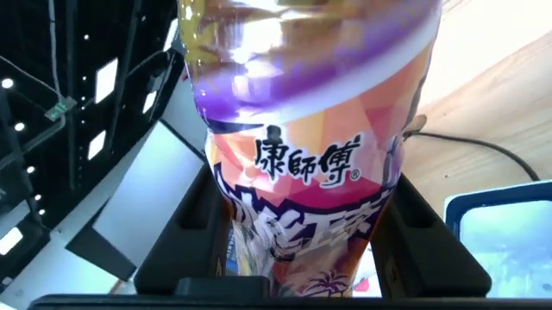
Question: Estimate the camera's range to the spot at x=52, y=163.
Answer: about 3.64 meters

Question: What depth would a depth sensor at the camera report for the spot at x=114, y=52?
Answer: about 3.52 meters

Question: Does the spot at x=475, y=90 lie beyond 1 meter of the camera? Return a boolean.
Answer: false

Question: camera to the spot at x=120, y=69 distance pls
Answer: about 3.78 meters

